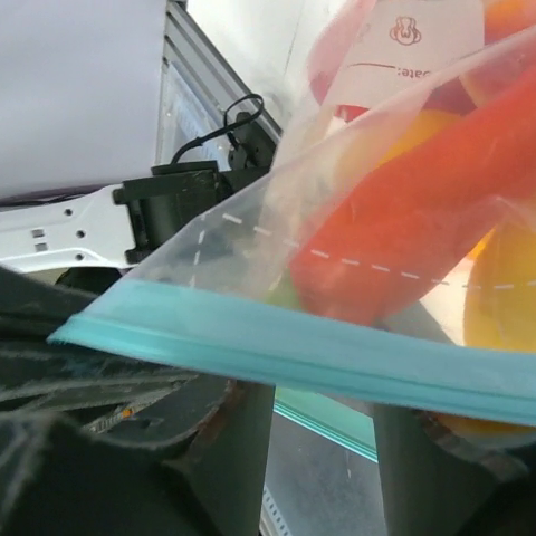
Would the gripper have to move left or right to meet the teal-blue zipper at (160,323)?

left

